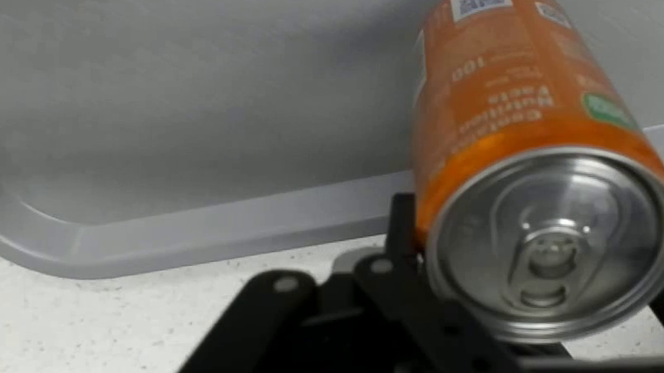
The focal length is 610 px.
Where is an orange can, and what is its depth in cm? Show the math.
Pixel: (550, 230)
Edges: (418, 234), (622, 102)
Size in the image = sqrt((622 - 418)**2 + (234 - 102)**2) = 243 px
True size ~ 5.5 cm
Depth = focal length * true size / size in the image = 610 * 5.5 / 243 = 13.8 cm
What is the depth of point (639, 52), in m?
0.235
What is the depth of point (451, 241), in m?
0.135
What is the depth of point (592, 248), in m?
0.135
